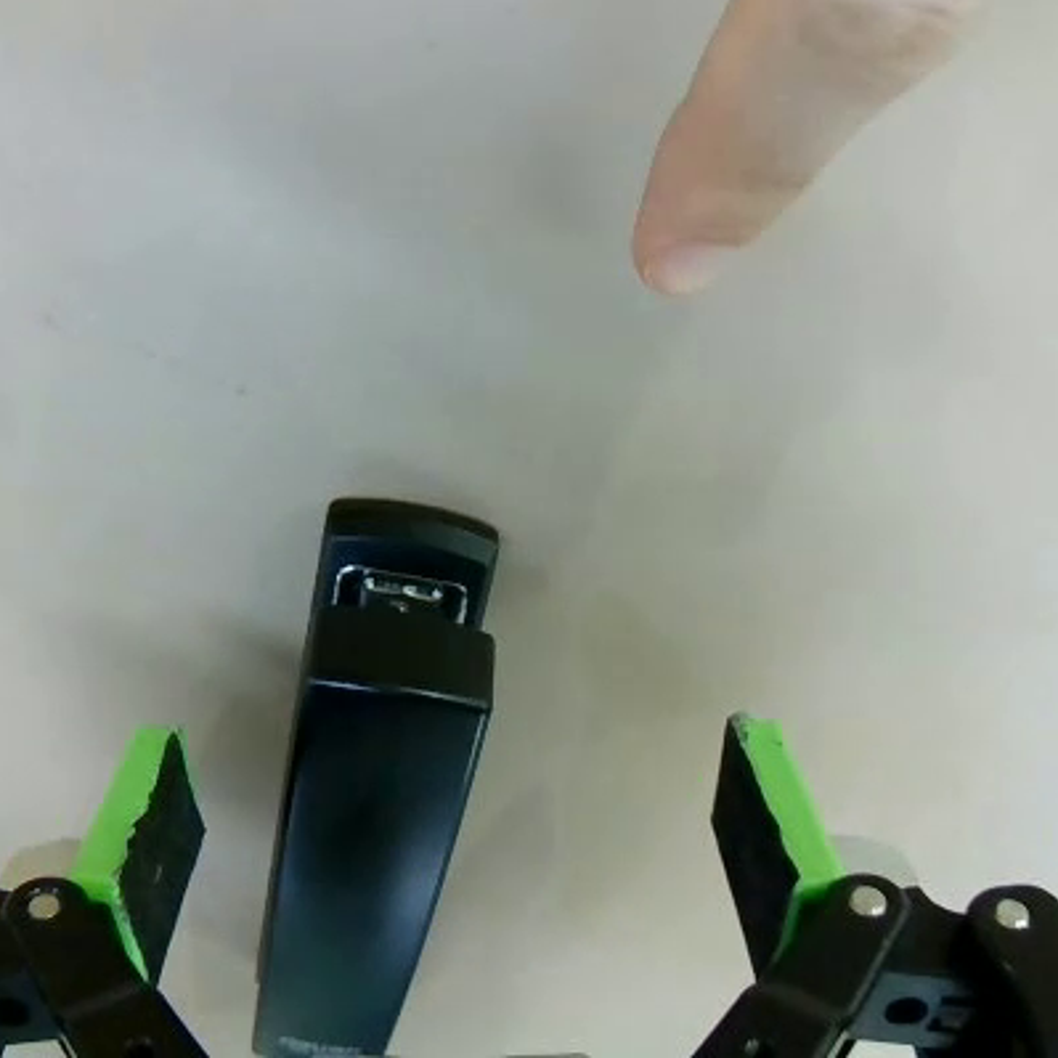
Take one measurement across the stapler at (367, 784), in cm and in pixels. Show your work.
Real size ≈ 2.8 cm
Edges: (284, 772), (468, 799)
Size in pixels = sqrt((468 - 284)^2 + (799 - 772)^2) = 186 px
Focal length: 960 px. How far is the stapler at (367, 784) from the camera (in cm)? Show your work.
Depth = focal length * real size / size in pixels = 960 * 2.8 / 186 = 14.5 cm
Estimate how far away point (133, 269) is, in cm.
17.0
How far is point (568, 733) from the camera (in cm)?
19.3
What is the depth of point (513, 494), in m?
0.18
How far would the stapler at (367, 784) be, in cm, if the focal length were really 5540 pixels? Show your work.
Depth = focal length * real size / size in pixels = 5540 * 2.8 / 186 = 83.4 cm
